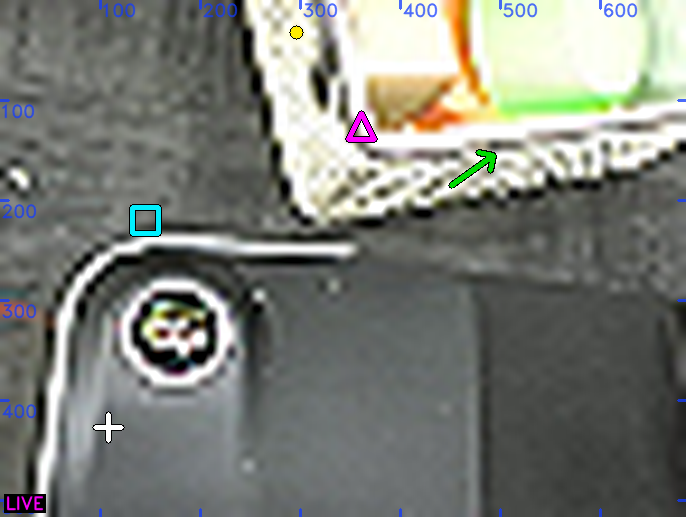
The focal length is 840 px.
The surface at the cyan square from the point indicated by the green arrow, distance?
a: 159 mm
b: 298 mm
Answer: b
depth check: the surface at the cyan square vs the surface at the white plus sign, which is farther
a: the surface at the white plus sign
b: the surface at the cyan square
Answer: b
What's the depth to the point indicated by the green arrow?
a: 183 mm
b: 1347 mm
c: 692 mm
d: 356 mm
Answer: c
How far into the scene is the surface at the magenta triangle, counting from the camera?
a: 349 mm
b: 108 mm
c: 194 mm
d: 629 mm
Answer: d
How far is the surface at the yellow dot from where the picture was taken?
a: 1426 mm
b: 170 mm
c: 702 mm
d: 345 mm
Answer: c
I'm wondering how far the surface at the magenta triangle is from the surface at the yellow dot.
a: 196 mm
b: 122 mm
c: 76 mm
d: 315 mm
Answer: b
